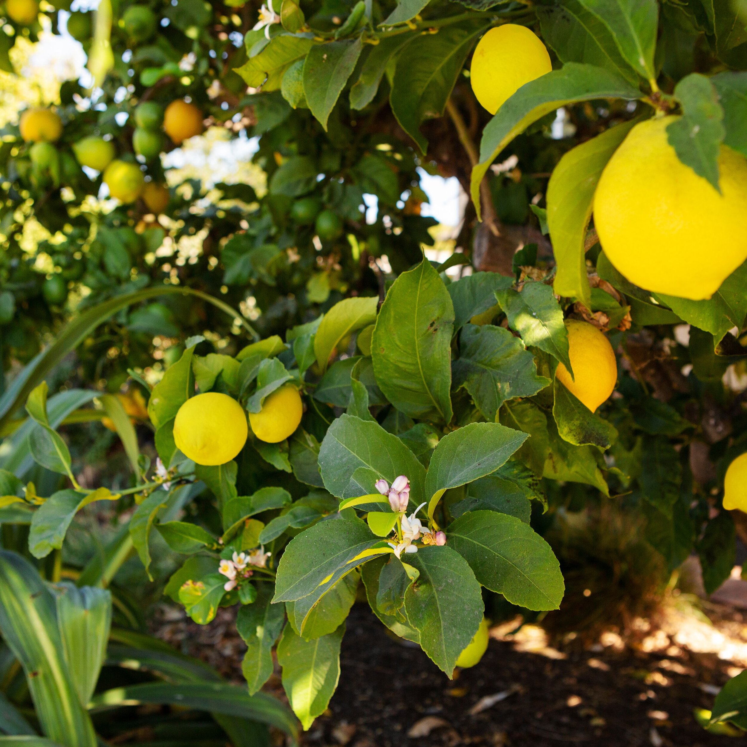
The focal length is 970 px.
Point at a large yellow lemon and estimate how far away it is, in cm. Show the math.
Position in the image: (589, 364)
Endpoints: (581, 321), (595, 408)
Span in the image = sqrt((595 - 581)^2 + (408 - 321)^2) = 88 px
Actual span ≈ 6.5 cm
Depth = focal length * actual span / span in the image = 970 * 6.5 / 88 = 71.6 cm
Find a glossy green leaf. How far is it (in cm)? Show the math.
Position in the image: (577, 208)
Endpoints: (560, 294), (593, 137)
Span in the image = sqrt((593 - 560)^2 + (294 - 137)^2) = 160 px
Actual span ≈ 9.6 cm
Depth = focal length * actual span / span in the image = 970 * 9.6 / 160 = 58.2 cm
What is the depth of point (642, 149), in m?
0.547
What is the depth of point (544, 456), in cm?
75.3
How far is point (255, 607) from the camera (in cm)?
83.9
